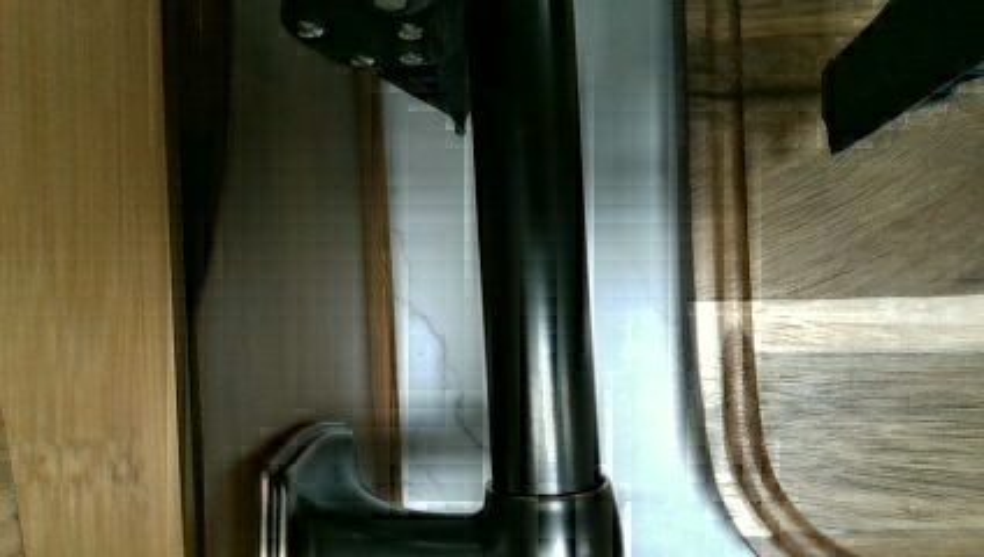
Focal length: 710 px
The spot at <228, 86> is 0.10 m above the work surface.
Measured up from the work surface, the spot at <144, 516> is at 0.12 m.
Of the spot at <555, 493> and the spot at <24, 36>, the spot at <555, 493> is lower.
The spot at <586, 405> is 0.08 m above the work surface.
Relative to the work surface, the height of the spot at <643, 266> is 0.00 m.
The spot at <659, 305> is 0.00 m above the work surface.
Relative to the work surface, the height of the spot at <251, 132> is 0.09 m.
